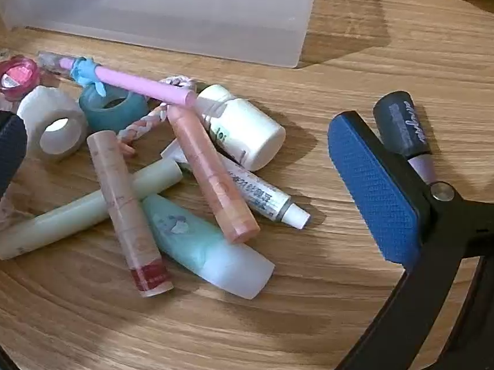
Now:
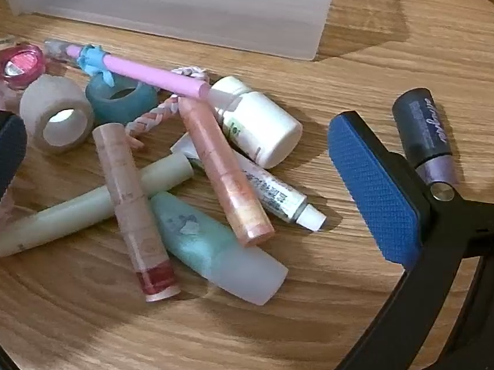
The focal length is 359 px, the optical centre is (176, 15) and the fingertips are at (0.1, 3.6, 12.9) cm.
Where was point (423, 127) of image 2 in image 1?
[402, 128]
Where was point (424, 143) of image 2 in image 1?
[403, 143]
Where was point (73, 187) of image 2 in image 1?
[68, 193]
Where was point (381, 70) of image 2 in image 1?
[362, 75]
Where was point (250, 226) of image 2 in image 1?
[236, 224]
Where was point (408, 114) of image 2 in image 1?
[388, 117]
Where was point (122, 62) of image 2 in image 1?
[113, 73]
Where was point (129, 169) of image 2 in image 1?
[122, 174]
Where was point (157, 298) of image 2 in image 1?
[150, 294]
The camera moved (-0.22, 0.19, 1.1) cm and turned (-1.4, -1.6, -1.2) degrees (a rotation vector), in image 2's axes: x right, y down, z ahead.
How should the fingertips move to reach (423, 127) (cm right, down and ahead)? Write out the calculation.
Match in image 1: (402, 128)
Lens distortion: too large to triangulate
Depth by eye ≈ 14.7 cm
Right of the camera ≈ 12.9 cm
Down from the camera ≈ 5.8 cm
From the fingertips = (right, down, depth) - fingertips = (12.9, 5.8, 14.7) - (0.1, 3.6, 12.9) = (12.8, 2.2, 1.8) cm
Would the fingertips close on that exact spot? no
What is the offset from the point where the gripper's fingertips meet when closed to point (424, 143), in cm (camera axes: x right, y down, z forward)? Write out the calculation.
Match in image 1: (403, 143)
Lens distortion: too large to triangulate
Depth by eye ≈ 14.1 cm
Right of the camera ≈ 12.6 cm
Down from the camera ≈ 6.5 cm
From the fingertips = (right, down, depth) - fingertips = (12.6, 6.5, 14.1) - (0.1, 3.6, 12.9) = (12.5, 2.9, 1.2) cm
Would the fingertips close on that exact spot? no
